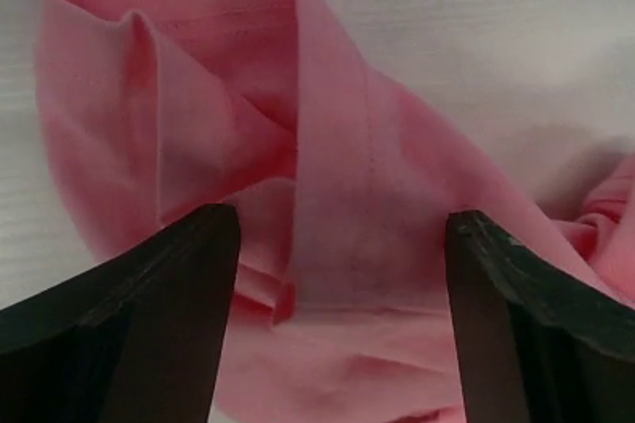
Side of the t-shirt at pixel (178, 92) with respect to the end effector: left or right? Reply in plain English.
The side of the gripper that the t-shirt at pixel (178, 92) is on is the left.
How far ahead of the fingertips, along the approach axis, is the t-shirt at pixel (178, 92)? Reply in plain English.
Ignoring sideways offset, the t-shirt at pixel (178, 92) is ahead of the fingertips along the gripper's axis by 1.5 cm.
